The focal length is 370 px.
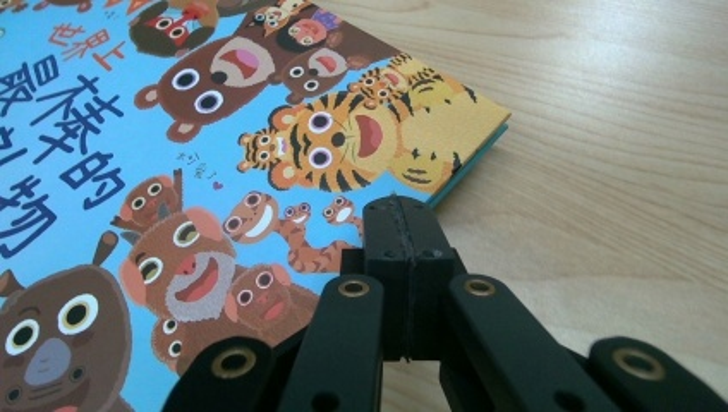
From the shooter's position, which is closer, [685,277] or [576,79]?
[685,277]

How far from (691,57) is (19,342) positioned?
0.258 m

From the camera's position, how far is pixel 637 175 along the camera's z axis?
0.131 m

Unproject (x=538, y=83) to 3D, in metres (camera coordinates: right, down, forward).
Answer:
(0.073, -0.051, 0.155)

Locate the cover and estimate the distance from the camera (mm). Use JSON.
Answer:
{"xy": [172, 172], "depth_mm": 129}

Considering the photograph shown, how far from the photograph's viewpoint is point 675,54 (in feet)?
0.505

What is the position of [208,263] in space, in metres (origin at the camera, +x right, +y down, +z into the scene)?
(-0.046, 0.017, 0.112)

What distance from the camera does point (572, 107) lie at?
148 millimetres

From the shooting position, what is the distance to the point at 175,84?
0.149 metres

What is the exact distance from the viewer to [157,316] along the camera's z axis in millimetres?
106

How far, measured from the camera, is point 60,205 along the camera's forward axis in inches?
5.03

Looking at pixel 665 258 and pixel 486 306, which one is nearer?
pixel 486 306

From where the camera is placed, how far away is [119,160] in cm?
13.4

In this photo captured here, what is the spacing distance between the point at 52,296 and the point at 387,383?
0.104 metres

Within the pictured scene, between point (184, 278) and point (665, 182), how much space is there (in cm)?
16.1

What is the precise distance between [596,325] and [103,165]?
17.2cm

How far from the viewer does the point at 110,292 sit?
111 millimetres

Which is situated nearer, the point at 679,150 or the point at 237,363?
the point at 237,363
